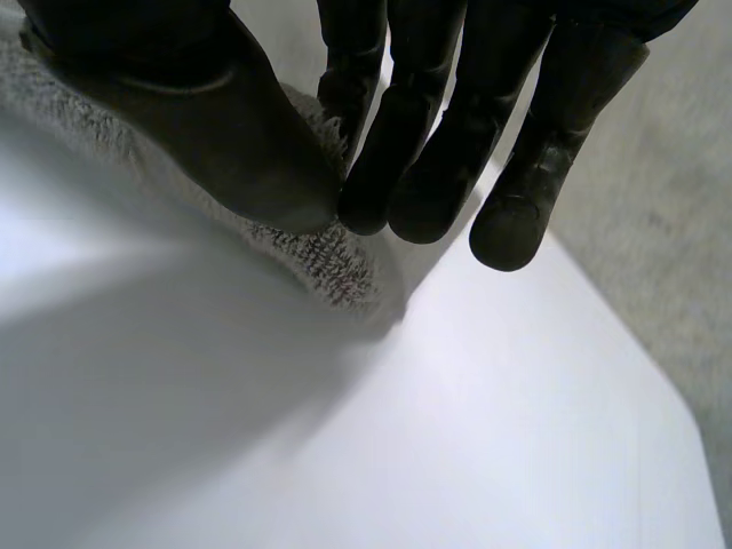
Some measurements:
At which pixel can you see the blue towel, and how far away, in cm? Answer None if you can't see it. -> None
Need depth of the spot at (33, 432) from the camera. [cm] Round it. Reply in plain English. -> The spot at (33, 432) sits about 12 cm away.
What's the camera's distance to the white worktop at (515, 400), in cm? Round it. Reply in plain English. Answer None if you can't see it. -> About 28 cm.
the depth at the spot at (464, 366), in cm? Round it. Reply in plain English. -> Close to 26 cm.
